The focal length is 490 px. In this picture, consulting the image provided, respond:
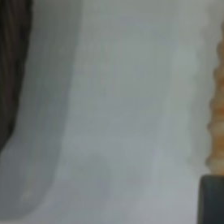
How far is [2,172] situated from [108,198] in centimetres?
7.4

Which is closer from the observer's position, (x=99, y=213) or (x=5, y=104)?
(x=5, y=104)

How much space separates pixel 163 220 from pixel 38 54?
0.142 meters

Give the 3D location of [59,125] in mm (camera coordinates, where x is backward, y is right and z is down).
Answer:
(-336, -36, 9)

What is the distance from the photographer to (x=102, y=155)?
1.076 ft

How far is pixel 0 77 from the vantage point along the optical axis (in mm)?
267

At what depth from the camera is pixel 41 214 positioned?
328 millimetres

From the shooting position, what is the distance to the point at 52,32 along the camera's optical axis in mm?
349

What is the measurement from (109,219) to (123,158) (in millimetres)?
40

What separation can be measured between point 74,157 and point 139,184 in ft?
0.154

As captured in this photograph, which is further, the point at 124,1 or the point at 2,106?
the point at 124,1

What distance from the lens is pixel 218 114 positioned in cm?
28.8

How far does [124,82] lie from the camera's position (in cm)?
33.4

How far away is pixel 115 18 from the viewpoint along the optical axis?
13.51 inches

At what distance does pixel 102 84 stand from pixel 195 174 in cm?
8.6

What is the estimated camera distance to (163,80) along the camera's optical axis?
12.97 inches

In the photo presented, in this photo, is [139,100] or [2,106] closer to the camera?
[2,106]

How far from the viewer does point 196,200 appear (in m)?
0.312

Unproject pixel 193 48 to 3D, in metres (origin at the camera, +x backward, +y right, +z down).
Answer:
(-0.330, 0.055, -0.043)

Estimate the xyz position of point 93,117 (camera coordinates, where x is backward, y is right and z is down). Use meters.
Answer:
(-0.333, -0.012, 0.004)

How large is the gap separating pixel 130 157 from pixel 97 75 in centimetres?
6.0
